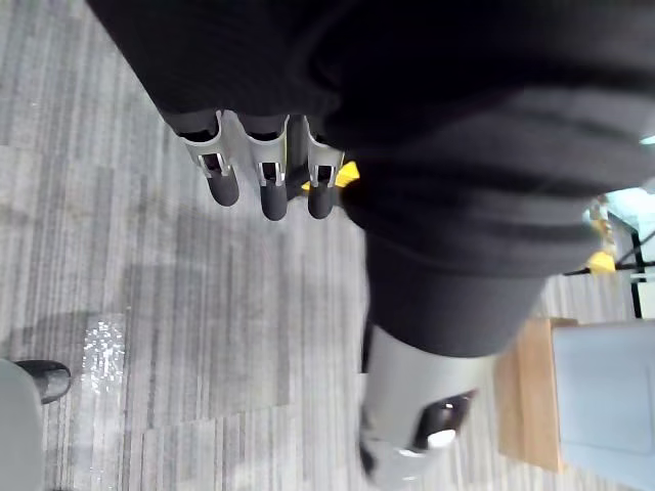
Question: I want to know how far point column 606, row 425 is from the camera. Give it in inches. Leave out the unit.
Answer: 38.7

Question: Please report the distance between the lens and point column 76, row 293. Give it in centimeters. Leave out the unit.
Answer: 51.4

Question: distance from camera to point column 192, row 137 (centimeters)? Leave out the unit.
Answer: 12.4

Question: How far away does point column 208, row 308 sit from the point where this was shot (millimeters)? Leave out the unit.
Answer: 616

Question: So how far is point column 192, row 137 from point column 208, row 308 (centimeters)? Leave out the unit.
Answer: 55.2

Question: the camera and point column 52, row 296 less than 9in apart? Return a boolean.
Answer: false

